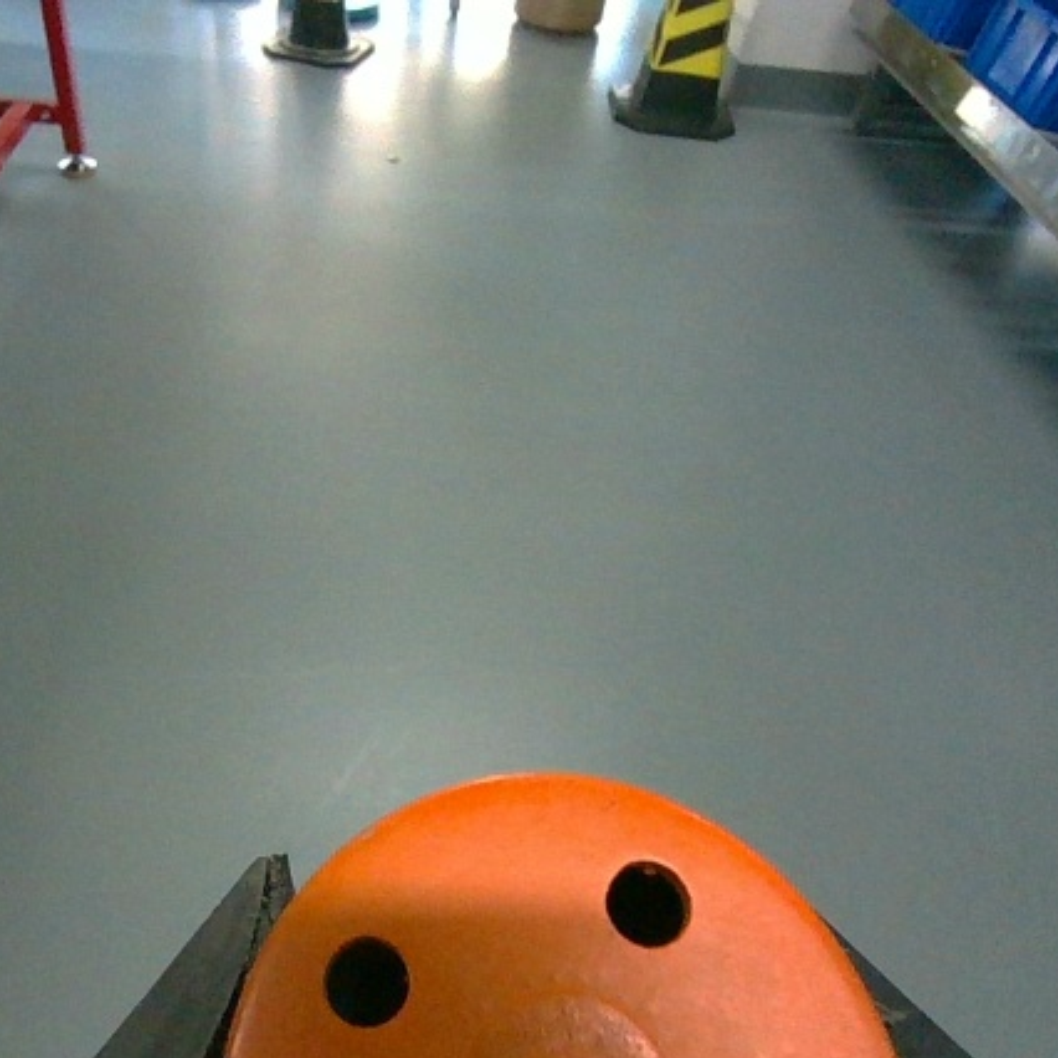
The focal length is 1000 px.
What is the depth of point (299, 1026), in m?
0.068
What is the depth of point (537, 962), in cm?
6.6
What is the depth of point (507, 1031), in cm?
6.4
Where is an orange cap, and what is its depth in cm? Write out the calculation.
Pixel: (567, 1019)
Opposite edges: (247, 983), (863, 983)
Span in pixels = 863 - 247 = 616 px
True span ~ 4.2 cm
Distance = focal length * true span / span in pixels = 1000 * 4.2 / 616 = 6.8 cm
